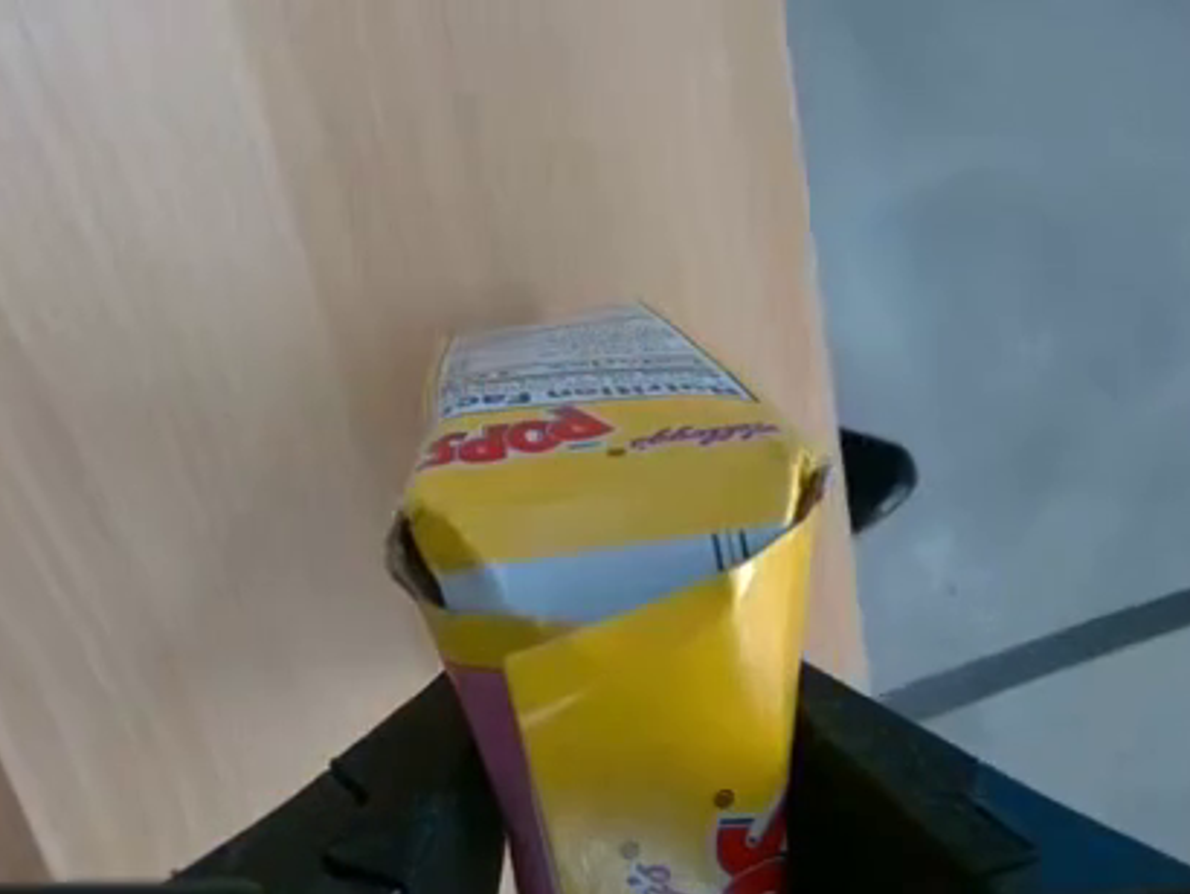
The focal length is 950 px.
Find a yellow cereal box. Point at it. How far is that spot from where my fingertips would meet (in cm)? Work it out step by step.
Where the fingertips would meet: at (641, 685), depth: about 10.9 cm
Yellow cereal box: at (599, 541), depth: about 7.1 cm
Forward = object depth - fingertip depth = 7.1 - 10.9 = -3.8 cm
Right of the fingertips: about -0.7 cm
Down from the fingertips: about -1.7 cm
Straight-line distance = sqrt(forward^2 + right^2 + down^2) = sqrt((-3.8)^2 + (-0.7)^2 + (-1.7)^2) = 4.2 cm
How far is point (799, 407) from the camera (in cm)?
21.9
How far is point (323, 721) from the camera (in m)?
0.208
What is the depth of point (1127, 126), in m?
1.316
